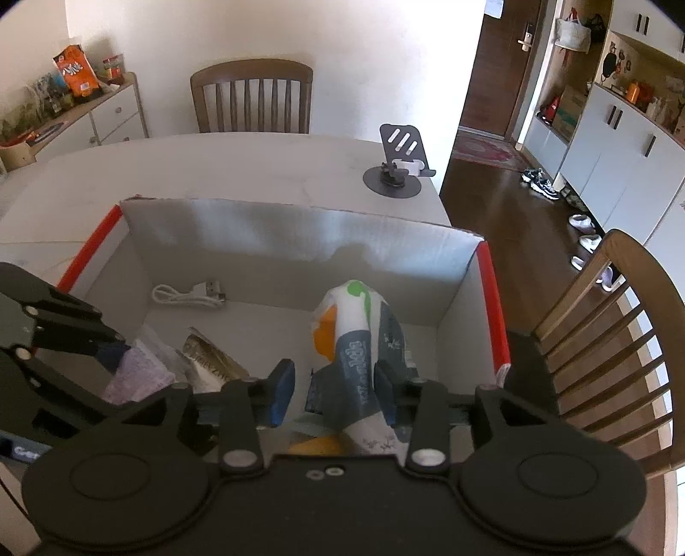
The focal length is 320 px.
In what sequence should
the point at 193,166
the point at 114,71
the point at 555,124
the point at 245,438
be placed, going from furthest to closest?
the point at 555,124 > the point at 114,71 > the point at 193,166 > the point at 245,438

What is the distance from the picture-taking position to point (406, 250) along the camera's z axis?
0.708ft

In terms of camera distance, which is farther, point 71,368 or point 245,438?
point 71,368

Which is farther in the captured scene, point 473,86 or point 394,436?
point 473,86

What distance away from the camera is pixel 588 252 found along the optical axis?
5.152 ft

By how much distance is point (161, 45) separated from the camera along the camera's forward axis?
794 mm

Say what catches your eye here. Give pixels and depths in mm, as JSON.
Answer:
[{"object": "table", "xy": [240, 167], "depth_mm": 435}]

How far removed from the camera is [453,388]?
0.207 m

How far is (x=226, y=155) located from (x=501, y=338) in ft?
1.550

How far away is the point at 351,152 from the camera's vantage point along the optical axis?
0.480 metres

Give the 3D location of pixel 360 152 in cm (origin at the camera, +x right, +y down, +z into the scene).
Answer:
(3.9, -22.8, 48.2)

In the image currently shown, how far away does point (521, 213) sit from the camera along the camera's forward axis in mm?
1758

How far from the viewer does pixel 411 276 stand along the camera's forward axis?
0.234 m

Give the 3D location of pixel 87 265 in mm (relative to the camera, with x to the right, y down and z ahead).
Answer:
(-177, -19, 177)

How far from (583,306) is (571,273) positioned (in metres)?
0.277

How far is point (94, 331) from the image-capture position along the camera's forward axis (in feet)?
0.464

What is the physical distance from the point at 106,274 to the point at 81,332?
3.33 inches

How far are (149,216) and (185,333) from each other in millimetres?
107
